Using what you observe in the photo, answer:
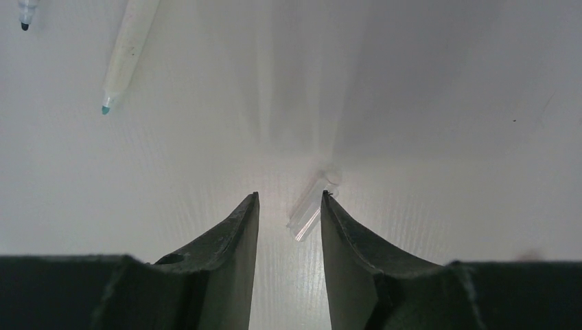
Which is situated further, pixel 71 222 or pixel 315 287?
pixel 71 222

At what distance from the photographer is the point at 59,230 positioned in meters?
0.25

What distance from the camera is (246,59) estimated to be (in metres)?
0.14

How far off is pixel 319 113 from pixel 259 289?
14.4cm

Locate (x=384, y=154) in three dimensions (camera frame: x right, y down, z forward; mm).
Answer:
(46, -5, 149)

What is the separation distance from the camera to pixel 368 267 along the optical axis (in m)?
0.06

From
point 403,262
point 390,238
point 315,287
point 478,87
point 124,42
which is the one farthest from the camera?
point 315,287

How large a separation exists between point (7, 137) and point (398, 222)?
274mm

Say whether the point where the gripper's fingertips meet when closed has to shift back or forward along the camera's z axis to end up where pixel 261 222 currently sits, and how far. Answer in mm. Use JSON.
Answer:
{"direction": "forward", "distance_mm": 40}

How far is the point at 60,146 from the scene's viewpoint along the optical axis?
0.666 feet

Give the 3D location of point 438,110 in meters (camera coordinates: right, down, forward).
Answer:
(0.066, -0.025, 0.134)

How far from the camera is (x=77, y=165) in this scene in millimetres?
207

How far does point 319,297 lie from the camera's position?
0.21m

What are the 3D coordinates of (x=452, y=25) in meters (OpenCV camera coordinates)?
(0.064, -0.056, 0.118)

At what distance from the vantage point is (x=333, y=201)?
12.7 centimetres

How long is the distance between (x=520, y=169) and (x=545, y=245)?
48mm

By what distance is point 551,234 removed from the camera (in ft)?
0.48

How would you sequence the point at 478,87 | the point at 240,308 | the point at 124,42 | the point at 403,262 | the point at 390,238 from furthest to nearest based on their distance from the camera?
1. the point at 390,238
2. the point at 124,42
3. the point at 478,87
4. the point at 240,308
5. the point at 403,262

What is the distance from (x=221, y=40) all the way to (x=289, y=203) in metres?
0.10

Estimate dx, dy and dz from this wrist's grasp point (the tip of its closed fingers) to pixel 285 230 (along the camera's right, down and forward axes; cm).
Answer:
(-0.3, 2.4, 3.8)

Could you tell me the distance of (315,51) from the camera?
0.14m

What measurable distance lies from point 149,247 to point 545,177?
255mm

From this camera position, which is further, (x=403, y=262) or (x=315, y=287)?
(x=315, y=287)

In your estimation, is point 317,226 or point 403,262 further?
point 317,226

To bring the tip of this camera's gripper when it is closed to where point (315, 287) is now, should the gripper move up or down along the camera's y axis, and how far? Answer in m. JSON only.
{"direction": "down", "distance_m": 0.068}

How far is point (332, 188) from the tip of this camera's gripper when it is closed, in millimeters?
29

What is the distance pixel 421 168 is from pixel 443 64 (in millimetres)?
50
